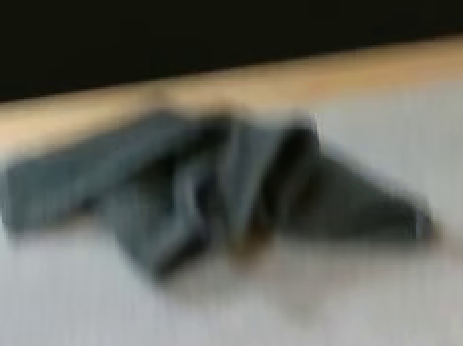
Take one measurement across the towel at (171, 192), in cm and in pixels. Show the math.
True span ≈ 22.5 cm
Opposite edges: (3, 215), (352, 168)
Apparent span = √((352 - 3)² + (215 - 168)²) = 352 px
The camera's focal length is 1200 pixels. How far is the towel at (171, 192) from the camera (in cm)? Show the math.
Distance from the camera = focal length · true span / apparent span = 1200 · 22.5 / 352 = 76.7 cm
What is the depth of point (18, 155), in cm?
80.7
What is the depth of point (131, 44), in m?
1.395
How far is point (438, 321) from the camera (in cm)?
64.4
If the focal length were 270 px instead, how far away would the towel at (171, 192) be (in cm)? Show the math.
Distance from the camera = focal length · true span / apparent span = 270 · 22.5 / 352 = 17.3 cm
